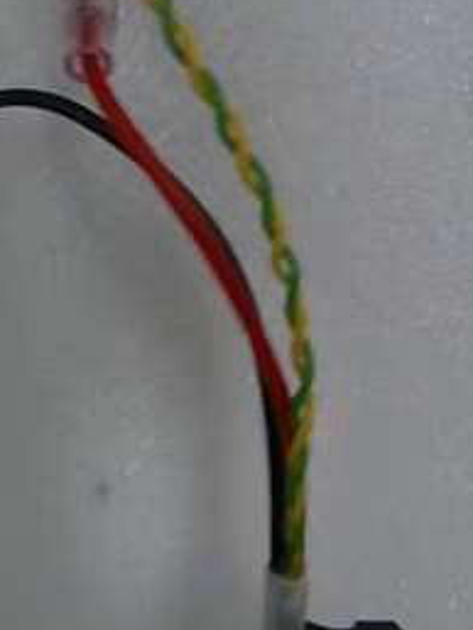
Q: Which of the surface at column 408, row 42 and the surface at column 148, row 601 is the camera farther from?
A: The surface at column 148, row 601
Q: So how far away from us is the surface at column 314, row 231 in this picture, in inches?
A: 4.9 inches
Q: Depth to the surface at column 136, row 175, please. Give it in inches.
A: 4.7 inches
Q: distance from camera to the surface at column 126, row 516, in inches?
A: 5.3 inches
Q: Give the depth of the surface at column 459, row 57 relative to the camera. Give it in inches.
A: 4.7 inches
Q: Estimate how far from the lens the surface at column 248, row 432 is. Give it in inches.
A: 5.2 inches
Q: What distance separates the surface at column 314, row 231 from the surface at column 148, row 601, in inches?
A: 2.2 inches
